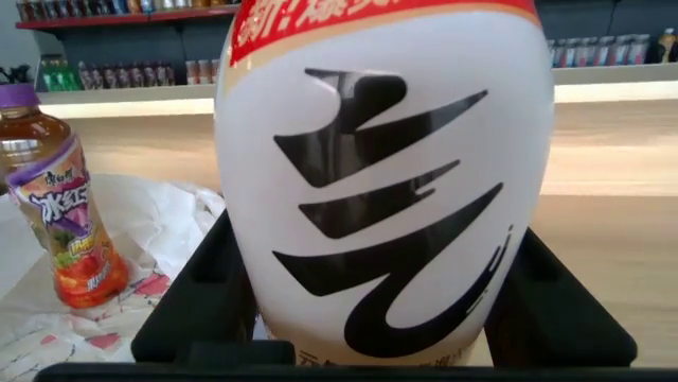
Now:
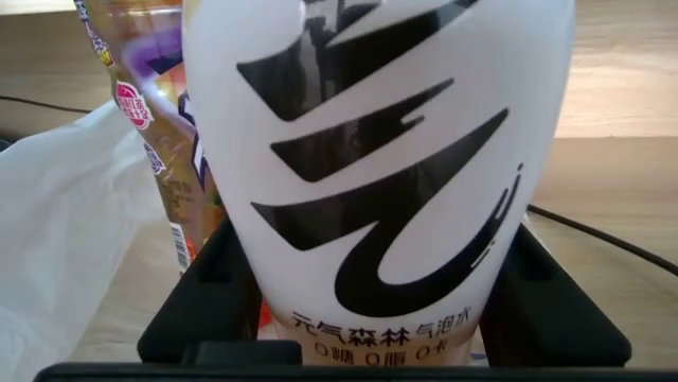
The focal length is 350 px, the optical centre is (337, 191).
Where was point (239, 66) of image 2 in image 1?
moved
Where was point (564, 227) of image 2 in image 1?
hidden
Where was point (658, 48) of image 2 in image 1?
hidden
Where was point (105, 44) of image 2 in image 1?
out of view
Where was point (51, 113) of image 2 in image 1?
hidden
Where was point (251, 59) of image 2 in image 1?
moved
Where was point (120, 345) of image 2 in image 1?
[14, 313]
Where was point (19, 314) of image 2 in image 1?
out of view
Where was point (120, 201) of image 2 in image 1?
[29, 235]
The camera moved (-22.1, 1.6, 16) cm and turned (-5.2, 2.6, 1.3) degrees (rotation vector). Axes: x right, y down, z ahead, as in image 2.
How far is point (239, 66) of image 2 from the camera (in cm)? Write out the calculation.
Match in image 1: it moved, so can't triangulate
Estimated depth ~ 5.2 cm
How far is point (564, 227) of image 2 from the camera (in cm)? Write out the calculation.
Match in image 1: hidden, so can't triangulate
Estimated depth ~ 25.8 cm
